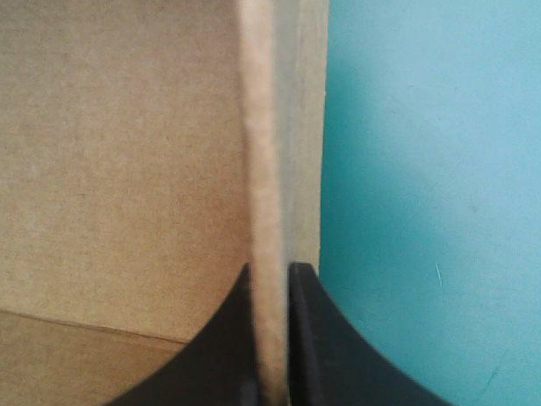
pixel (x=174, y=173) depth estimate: 174 millimetres.
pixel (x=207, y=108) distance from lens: 165 millimetres.
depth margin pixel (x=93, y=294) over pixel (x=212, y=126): 25 millimetres.
